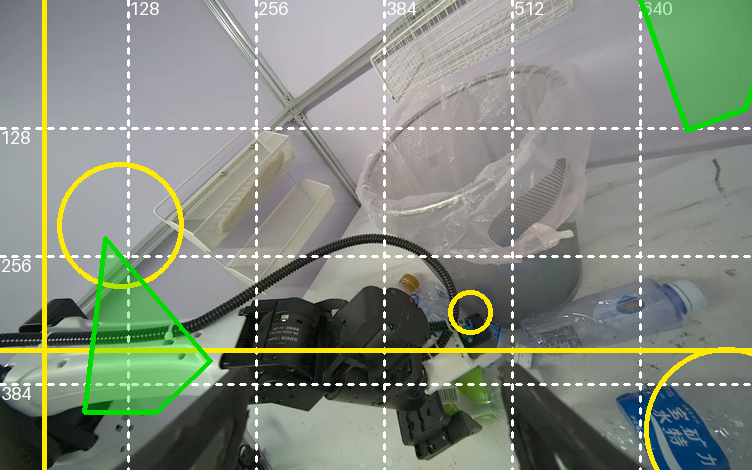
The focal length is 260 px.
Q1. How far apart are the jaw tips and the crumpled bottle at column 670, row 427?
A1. Around 310 millimetres.

